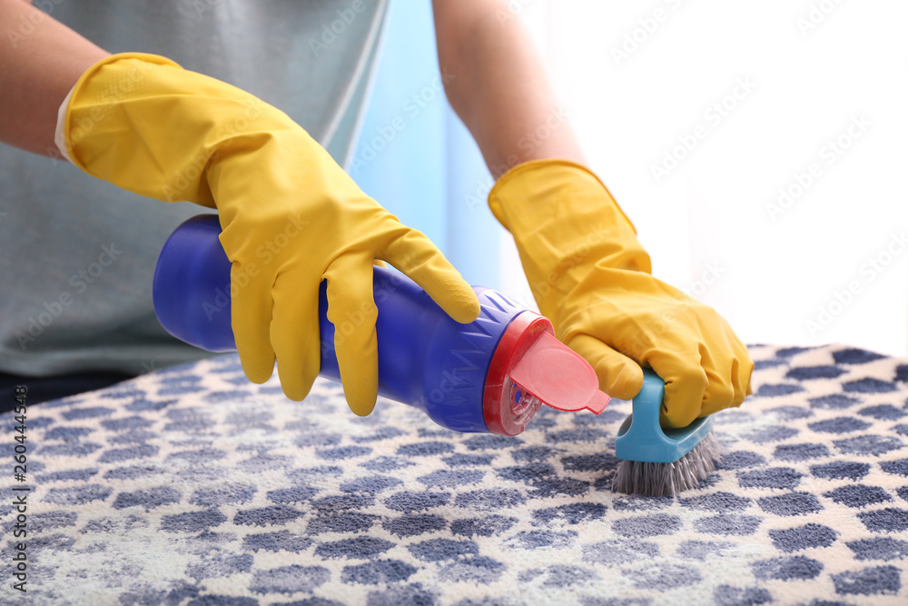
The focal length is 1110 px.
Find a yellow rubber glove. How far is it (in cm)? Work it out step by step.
Pixel: (261, 213)
Endpoints: (97, 64), (471, 319)
Apparent size = √((471 - 97)² + (319 - 64)²) = 453 px
Actual size ≈ 27.6 cm
Distance = focal length × actual size / apparent size = 1110 × 27.6 / 453 = 67.6 cm
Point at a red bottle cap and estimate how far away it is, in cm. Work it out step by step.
Pixel: (536, 377)
Endpoints: (485, 390), (588, 363)
Apparent size = √((588 - 485)² + (390 - 363)²) = 106 px
Actual size ≈ 6.0 cm
Distance = focal length × actual size / apparent size = 1110 × 6.0 / 106 = 62.8 cm
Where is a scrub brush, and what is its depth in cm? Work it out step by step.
Pixel: (661, 448)
Endpoints: (643, 371), (678, 491)
Apparent size = √((678 - 643)² + (491 - 371)²) = 125 px
Actual size ≈ 7.9 cm
Distance = focal length × actual size / apparent size = 1110 × 7.9 / 125 = 70.2 cm
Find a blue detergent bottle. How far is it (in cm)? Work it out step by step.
Pixel: (408, 342)
Endpoints: (157, 273), (607, 400)
Apparent size = √((607 - 157)² + (400 - 273)²) = 468 px
Actual size ≈ 26.7 cm
Distance = focal length × actual size / apparent size = 1110 × 26.7 / 468 = 63.3 cm
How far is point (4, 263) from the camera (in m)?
1.010
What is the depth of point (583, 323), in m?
0.761
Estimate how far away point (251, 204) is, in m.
0.665
